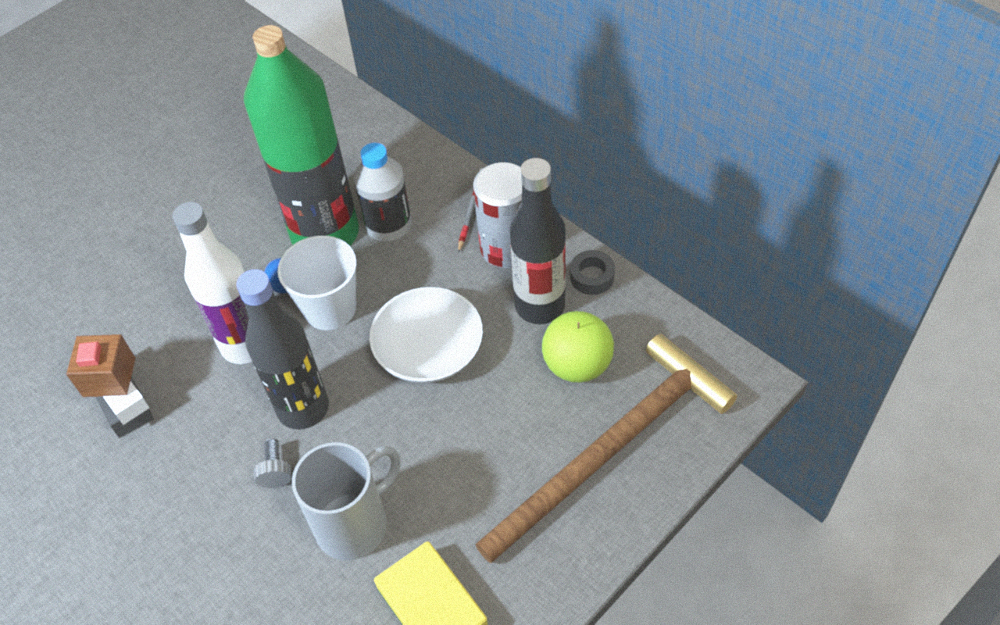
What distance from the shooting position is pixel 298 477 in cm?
101.2

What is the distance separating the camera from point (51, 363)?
1228 mm

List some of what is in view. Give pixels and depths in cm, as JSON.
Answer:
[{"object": "mug", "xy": [337, 487], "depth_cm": 108.9}, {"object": "bottle", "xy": [382, 194], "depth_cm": 124.0}]

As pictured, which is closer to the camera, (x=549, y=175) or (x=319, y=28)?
(x=549, y=175)

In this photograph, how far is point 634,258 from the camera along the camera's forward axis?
1.90 meters

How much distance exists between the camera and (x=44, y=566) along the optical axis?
1082 millimetres

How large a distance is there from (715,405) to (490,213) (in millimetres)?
329

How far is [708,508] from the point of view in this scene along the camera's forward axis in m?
2.05

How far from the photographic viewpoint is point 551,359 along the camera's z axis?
1140 mm

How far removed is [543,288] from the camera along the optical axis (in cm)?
116.8

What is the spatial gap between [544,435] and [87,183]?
71.4cm

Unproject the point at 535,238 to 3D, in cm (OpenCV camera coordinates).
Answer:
(3.7, -7.8, 110.5)

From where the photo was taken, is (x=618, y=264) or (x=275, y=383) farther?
(x=618, y=264)

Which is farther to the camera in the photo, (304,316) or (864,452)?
(864,452)

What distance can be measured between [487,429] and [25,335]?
57.1 cm

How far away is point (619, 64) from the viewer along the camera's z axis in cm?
158.2

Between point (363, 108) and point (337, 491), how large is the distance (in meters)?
0.59

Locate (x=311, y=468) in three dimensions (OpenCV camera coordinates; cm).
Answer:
(-18.5, 15.3, 103.2)
